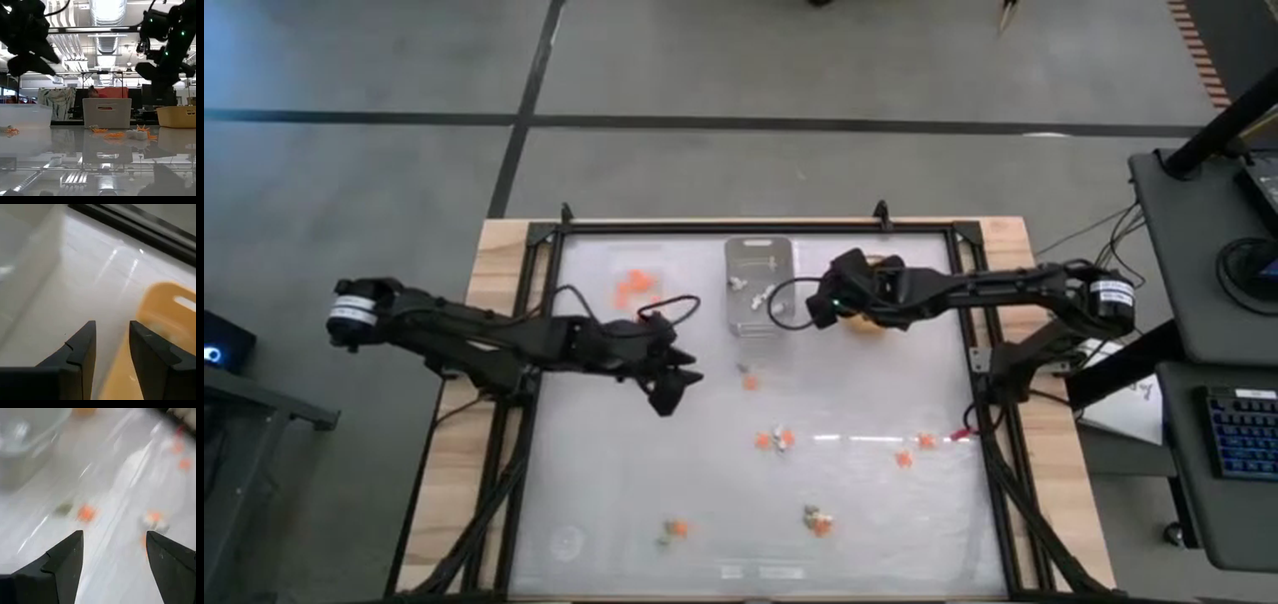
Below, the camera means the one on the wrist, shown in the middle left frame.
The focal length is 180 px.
Q1. Tell me the distance from the viewpoint to the yellow tray @ x=188, y=323. Roughly is fine. Reply in plain English.
A1. Maybe 8 inches.

Q2. In the left-right direction, how far is the yellow tray @ x=188, y=323 from the fingers? Roughly is fine. Reply in plain English.
A2. 4 inches to the right, more or less.

